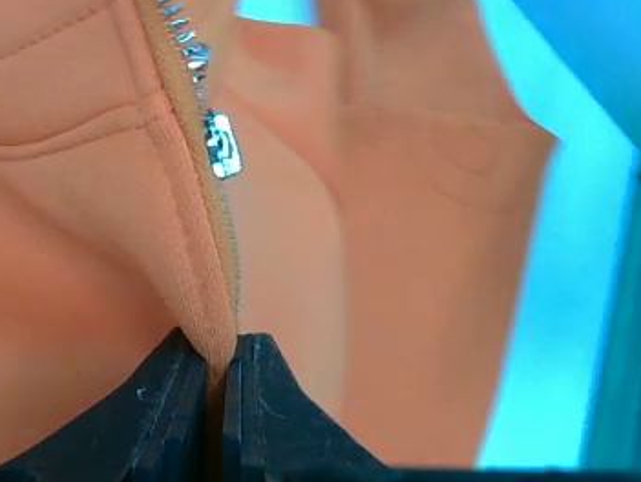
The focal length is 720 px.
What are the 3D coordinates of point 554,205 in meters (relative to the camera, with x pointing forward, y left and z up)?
(0.529, -0.166, 0.025)

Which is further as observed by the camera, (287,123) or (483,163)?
(483,163)

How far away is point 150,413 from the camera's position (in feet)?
0.305

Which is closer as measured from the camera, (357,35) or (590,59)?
(357,35)

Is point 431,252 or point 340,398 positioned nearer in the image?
point 340,398

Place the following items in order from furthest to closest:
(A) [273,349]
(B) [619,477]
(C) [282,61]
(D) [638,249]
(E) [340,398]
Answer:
(D) [638,249] → (C) [282,61] → (E) [340,398] → (A) [273,349] → (B) [619,477]

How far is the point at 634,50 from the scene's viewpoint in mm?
643

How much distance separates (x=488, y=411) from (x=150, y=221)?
30.5 centimetres

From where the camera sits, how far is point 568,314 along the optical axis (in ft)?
1.606

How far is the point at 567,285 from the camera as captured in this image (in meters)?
0.501

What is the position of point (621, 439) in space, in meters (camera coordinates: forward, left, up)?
(0.474, -0.193, -0.128)

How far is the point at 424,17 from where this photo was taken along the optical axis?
1.538 feet

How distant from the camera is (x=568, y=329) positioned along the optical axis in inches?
19.02

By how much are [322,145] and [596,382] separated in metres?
0.248

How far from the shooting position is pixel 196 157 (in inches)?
4.92

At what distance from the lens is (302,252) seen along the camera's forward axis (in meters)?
0.343

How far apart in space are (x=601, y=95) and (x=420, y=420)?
442mm

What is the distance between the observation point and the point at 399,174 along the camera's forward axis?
417mm

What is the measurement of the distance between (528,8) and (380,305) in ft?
1.266

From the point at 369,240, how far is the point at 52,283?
211 mm

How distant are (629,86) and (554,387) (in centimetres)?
34.2

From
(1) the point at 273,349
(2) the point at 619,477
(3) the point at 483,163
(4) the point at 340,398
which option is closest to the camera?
(2) the point at 619,477

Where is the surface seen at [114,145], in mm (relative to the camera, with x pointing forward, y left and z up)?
(134, 40, 18)
